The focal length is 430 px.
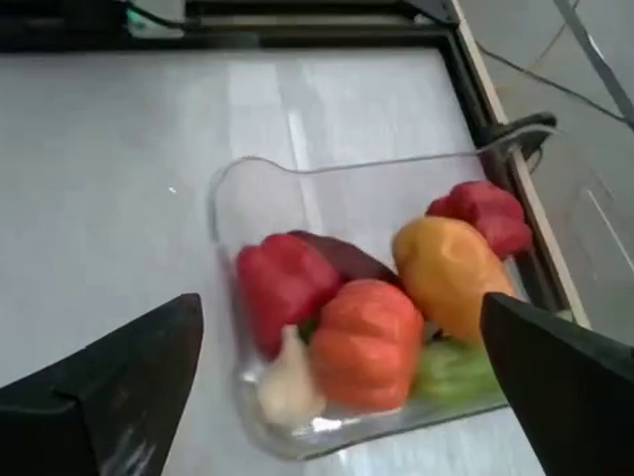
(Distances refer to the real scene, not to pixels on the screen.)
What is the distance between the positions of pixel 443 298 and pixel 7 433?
0.229 metres

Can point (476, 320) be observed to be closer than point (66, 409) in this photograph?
No

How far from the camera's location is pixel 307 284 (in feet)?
0.861

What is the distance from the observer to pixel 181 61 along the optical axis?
0.434m

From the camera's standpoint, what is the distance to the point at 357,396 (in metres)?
0.241

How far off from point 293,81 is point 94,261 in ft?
0.848

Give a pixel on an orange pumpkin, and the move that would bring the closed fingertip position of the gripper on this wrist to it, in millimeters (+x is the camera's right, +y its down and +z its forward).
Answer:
(366,347), offset (20, 40, 125)

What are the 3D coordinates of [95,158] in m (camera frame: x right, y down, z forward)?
(-0.194, -0.070, 0.367)

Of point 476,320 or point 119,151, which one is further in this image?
point 119,151

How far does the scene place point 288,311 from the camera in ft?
0.831

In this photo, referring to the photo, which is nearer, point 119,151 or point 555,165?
point 119,151

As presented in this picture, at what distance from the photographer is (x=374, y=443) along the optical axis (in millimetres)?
289

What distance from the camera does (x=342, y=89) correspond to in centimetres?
44.2

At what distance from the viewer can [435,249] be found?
25.2 cm

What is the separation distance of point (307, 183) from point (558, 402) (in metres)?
0.316

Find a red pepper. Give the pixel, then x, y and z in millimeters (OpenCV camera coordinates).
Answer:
(280,286), at (-22, 29, 259)

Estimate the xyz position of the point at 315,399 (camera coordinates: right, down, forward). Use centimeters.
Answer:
(-0.1, 9.6, 25.3)

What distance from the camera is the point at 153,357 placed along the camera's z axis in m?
0.078

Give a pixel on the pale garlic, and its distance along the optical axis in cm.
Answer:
[287, 377], 25.0 cm

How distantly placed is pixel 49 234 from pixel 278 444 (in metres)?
0.237
